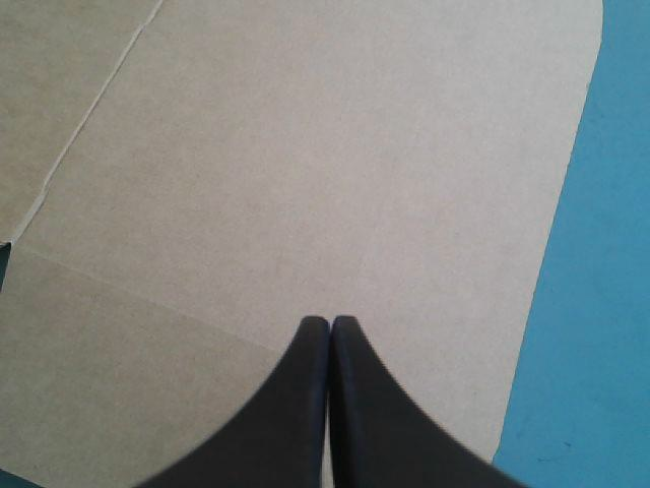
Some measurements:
**Question:** camera to the surface at 534,86 distance pls
Roughly is fine. Spell it out.
**Answer:** thirty-four centimetres

**Question:** camera to the surface at 204,24 distance pls
Roughly is fine. Spell it out.
**Answer:** thirty-three centimetres

**Question:** camera to the surface at 187,153 distance pls
Roughly is fine. Spell it out.
**Answer:** thirty centimetres

